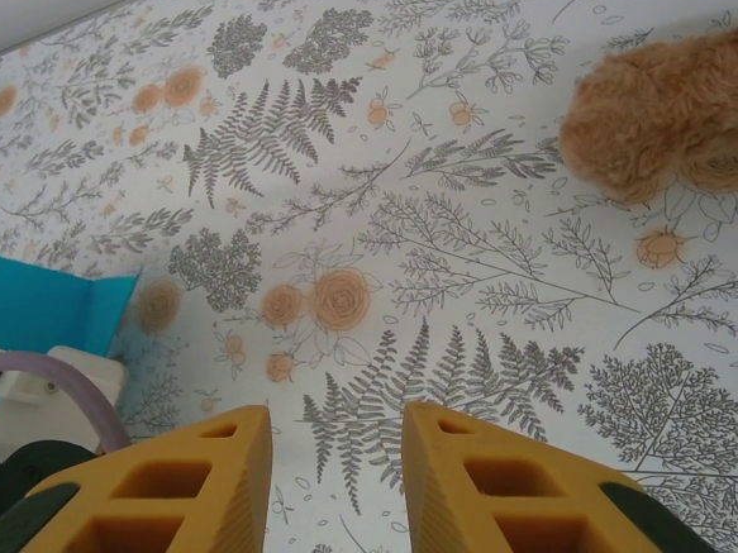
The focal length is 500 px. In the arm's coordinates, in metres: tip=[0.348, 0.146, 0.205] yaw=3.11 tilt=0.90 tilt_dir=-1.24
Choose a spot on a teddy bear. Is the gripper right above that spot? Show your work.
Teddy bear: pixel (650, 123)
Where the gripper would land: (490, 434)
Error right in the image ~ 0.088 m
Error up in the image ~ 0.119 m
Image right, in the arm's axes = (cos(yaw), sin(yaw)) = (cos(3.11), sin(3.11)) = (-1.000, 0.032)
Image up, in the arm's axes = (-sin(yaw), cos(yaw)) = (-0.032, -1.000)
Move = error right * image right + error up * image up = 0.088 * (-1.000, 0.032) + 0.119 * (-0.032, -1.000) = (-0.092, -0.116) m
Goal = tip + move = (0.348, 0.146) + (-0.092, -0.116) = (0.256, 0.030) m
Length of the move = sqrt((-0.092)**2 + (-0.116)**2) = 0.148 m
Lined up (within 0.02 m)? 0.148 >= 0.02, so no
